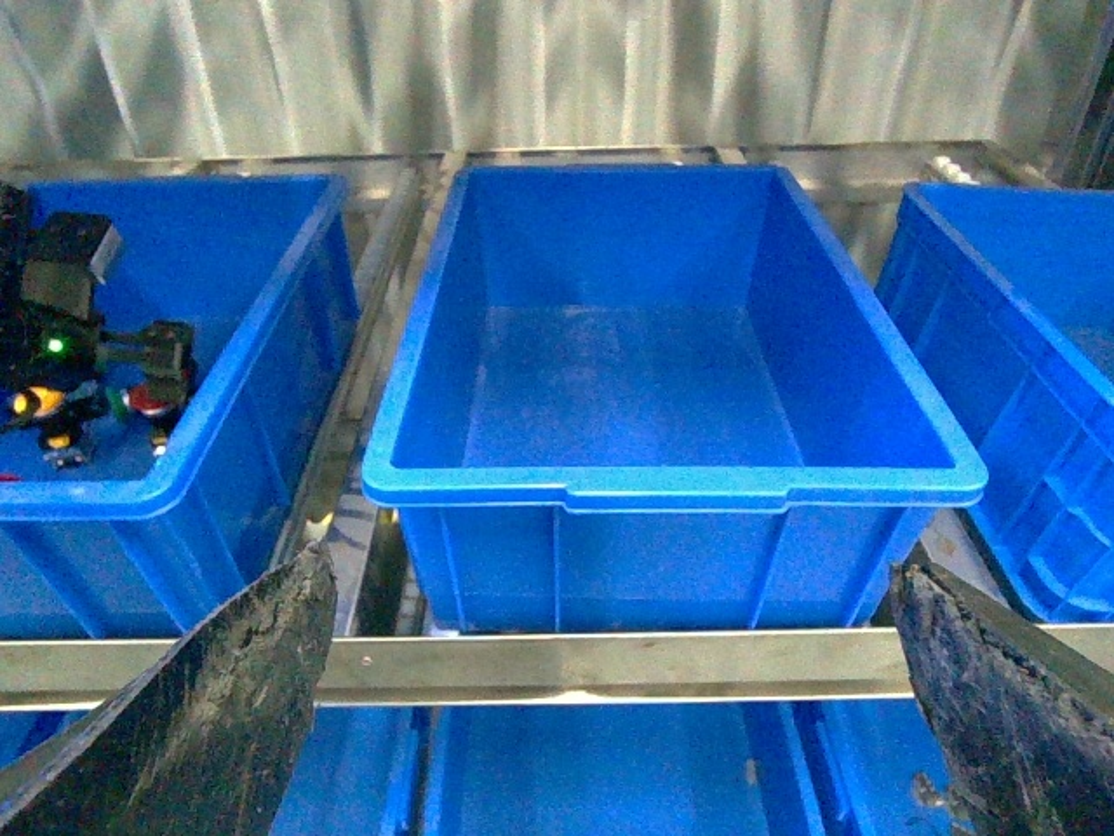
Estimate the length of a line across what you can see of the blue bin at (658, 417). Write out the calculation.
Actual size ≈ 34.3 cm
Edges: (384, 400), (938, 394)
Size in pixels = √((938 - 384)² + (400 - 394)²) = 554 px
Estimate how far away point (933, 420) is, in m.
0.407
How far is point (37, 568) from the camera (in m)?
0.396
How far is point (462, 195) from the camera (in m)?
0.704
